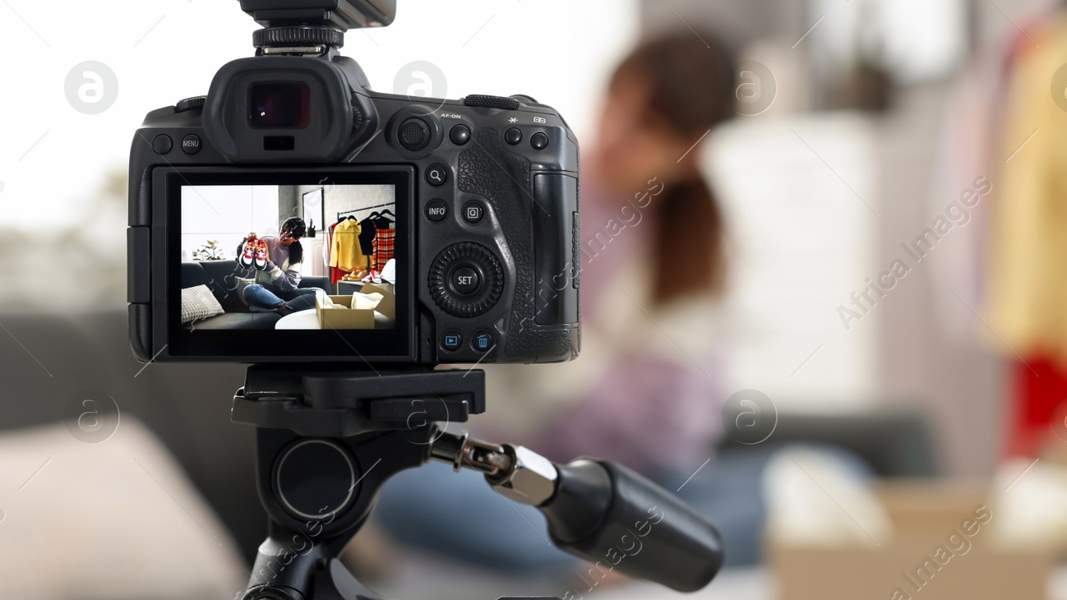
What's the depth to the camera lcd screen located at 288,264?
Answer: ~428 millimeters
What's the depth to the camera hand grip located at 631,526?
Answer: ~452 millimeters
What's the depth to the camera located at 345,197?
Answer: ~428 millimeters
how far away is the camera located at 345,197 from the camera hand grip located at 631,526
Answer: ~138 millimeters
